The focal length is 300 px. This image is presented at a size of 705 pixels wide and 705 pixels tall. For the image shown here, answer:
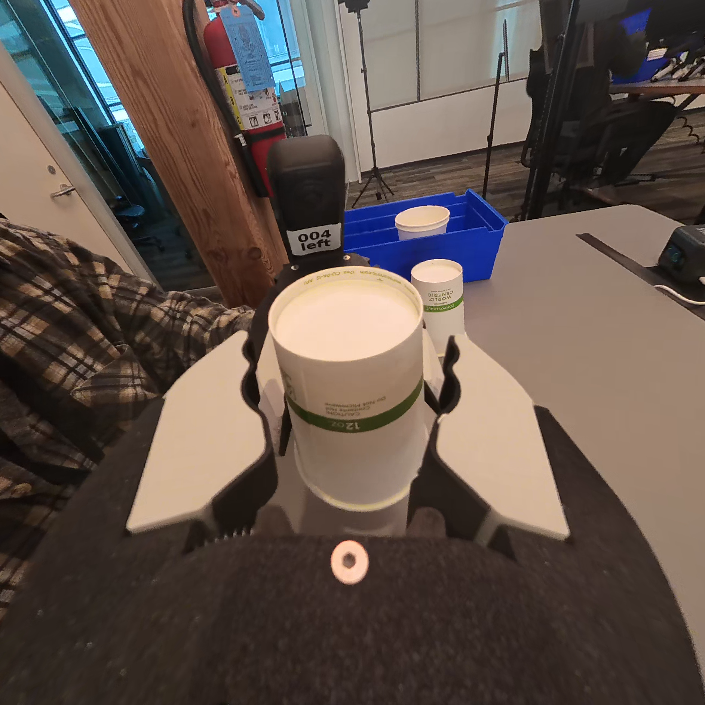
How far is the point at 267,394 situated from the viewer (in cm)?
17.2

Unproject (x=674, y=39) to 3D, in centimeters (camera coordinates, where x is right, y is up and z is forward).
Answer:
(300.3, 291.1, 282.1)

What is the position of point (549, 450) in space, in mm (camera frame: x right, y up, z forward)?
(48, -24, 74)

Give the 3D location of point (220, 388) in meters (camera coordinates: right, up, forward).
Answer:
(-0.040, -0.011, 0.091)

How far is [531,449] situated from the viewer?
74 millimetres

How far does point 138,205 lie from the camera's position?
3.483m

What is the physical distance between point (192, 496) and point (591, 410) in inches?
15.55

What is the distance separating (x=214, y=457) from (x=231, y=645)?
0.121 ft

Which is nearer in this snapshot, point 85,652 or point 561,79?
point 85,652

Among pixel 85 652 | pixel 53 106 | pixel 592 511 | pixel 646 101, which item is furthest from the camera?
pixel 53 106

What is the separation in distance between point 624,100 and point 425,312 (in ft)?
8.130

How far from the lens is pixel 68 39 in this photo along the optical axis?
3.383 m

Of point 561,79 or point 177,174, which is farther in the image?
point 561,79

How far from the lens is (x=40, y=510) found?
26.5 cm

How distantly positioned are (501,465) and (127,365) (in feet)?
1.342

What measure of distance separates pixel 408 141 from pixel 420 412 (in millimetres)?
5307

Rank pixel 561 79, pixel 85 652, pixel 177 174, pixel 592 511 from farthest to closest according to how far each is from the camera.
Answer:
pixel 561 79, pixel 177 174, pixel 592 511, pixel 85 652

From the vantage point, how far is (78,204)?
173.9 cm

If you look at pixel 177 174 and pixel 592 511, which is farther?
pixel 177 174

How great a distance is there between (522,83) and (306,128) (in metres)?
2.883

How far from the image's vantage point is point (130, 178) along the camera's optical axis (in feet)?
11.500

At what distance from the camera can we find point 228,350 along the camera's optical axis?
0.356ft

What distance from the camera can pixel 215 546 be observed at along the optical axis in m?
0.051
